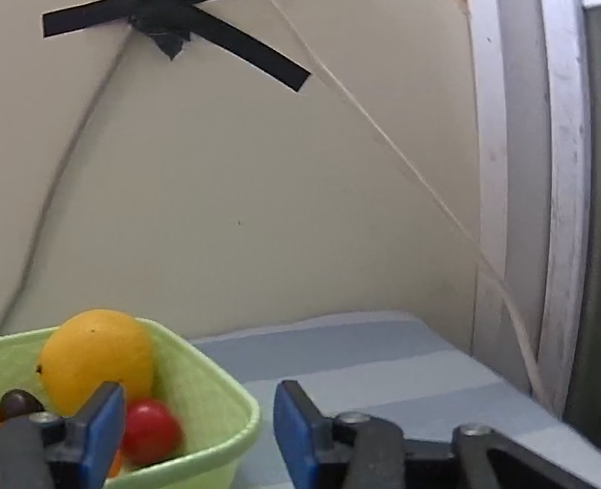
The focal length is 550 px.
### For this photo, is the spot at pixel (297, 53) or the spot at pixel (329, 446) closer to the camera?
the spot at pixel (329, 446)

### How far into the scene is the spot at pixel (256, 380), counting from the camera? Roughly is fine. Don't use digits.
three hundred forty-three millimetres

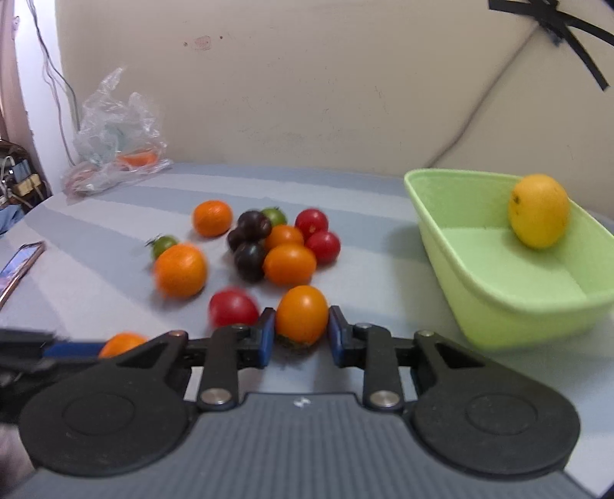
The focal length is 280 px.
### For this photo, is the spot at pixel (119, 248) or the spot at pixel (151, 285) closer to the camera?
the spot at pixel (151, 285)

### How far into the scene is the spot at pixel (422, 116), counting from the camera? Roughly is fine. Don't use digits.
three hundred thirteen millimetres

